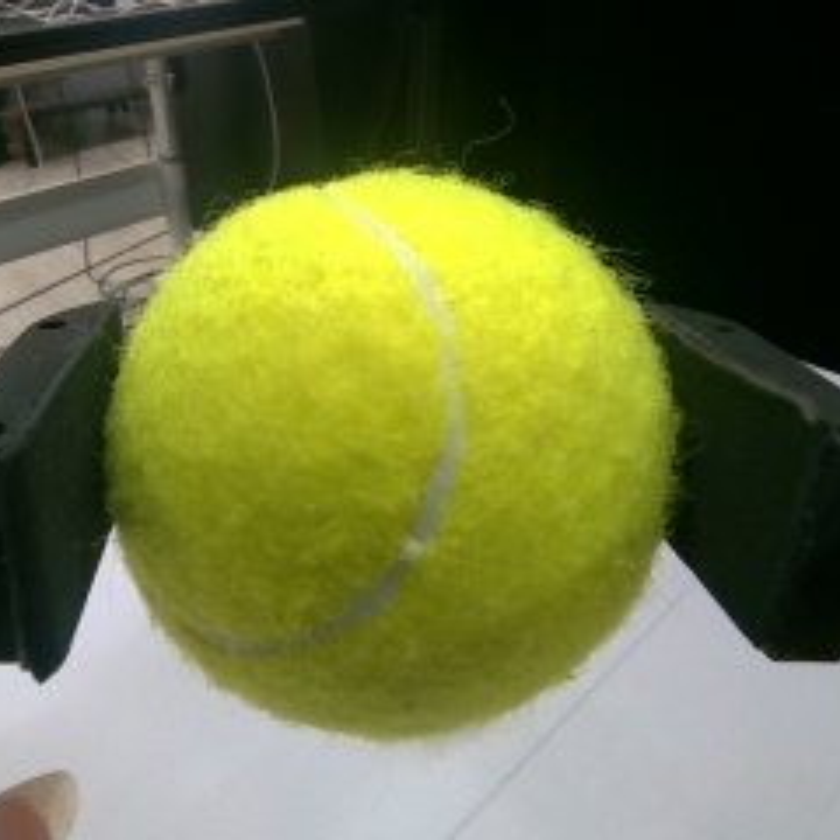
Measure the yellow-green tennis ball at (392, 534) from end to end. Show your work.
True span ≈ 6.7 cm
Edges: (392, 173), (392, 736)
Apparent span = 736 - 173 = 563 px
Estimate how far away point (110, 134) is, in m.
3.674
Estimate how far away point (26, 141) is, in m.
3.535
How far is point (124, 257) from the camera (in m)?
2.455
